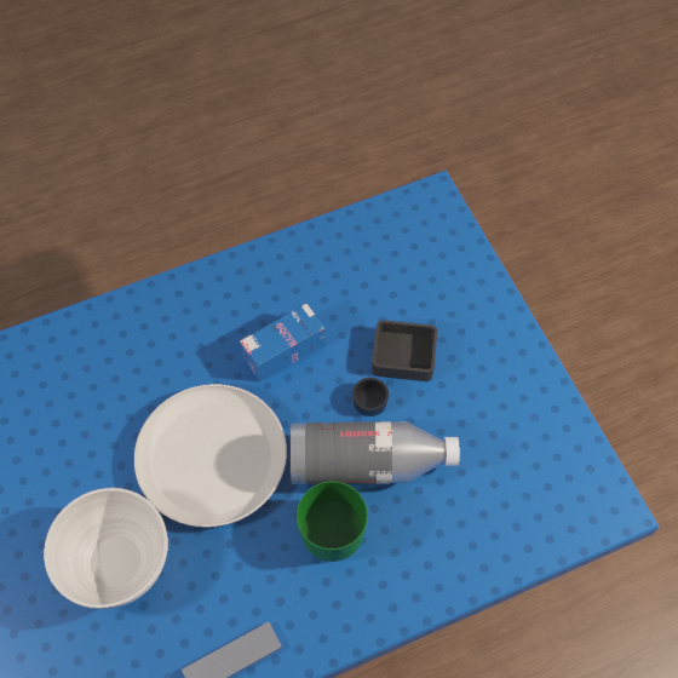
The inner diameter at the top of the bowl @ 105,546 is 11.4 cm.
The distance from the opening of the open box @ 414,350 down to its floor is 2.1 cm.
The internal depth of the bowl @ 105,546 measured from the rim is 5.0 cm.
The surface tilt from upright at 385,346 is 90 degrees.
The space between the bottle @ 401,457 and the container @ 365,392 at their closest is 2.3 cm.
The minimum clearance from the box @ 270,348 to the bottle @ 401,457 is 7.7 cm.
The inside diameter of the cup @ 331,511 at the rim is 6.8 cm.
